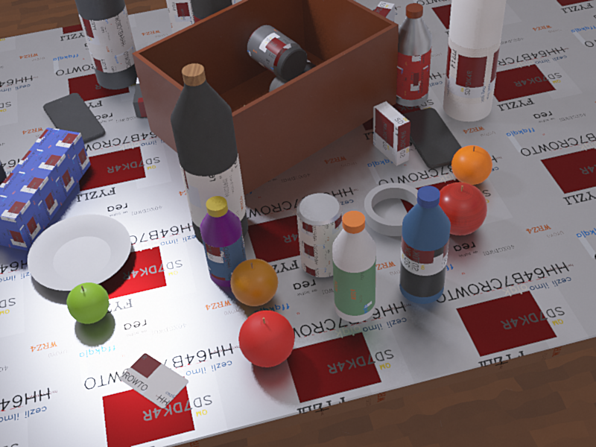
Can you tell me whether the can seen at [318, 232] or the phone seen at [432, 138] is closer to the camera?
The can
the depth at the bottle seen at [354, 270]?
Approx. 1.12 metres
How far is the spot at [169, 387] from where the picture was taken?
Approx. 1.14 metres
Could you work out the distance between the phone seen at [432, 138] and the bottle seen at [354, 270]?
Approx. 0.44 metres
Has the spot at [203, 389] got more than 3 metres of space between it and the camera? Write 1 for yes and 0 for no.
0
